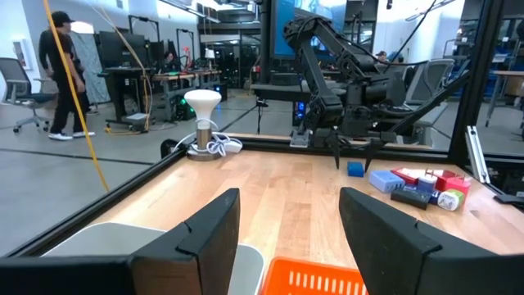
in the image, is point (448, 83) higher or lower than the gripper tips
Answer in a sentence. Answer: Point (448, 83) is higher in the image.
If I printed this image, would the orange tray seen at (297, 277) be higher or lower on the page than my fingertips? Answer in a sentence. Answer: The orange tray seen at (297, 277) is lower in the image.
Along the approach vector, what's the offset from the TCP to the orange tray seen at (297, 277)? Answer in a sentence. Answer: The forward distance from the fingertips along the tool axis to the orange tray seen at (297, 277) is 0.102m.
